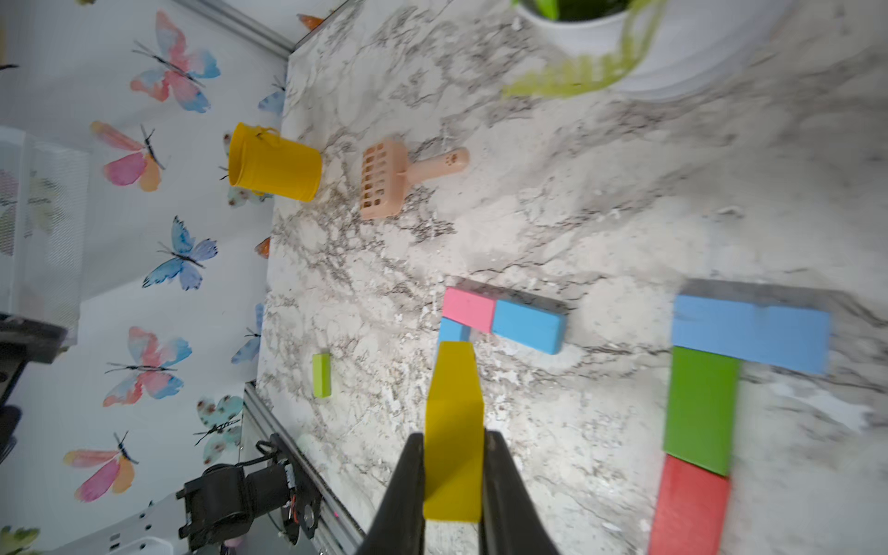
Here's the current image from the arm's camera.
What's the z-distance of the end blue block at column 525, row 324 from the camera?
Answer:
roughly 25.0 centimeters
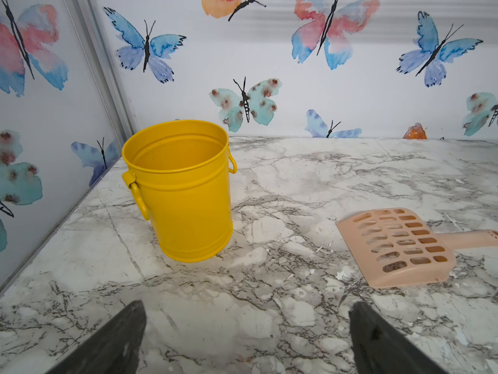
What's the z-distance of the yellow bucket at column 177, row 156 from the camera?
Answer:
roughly 24.0 centimeters
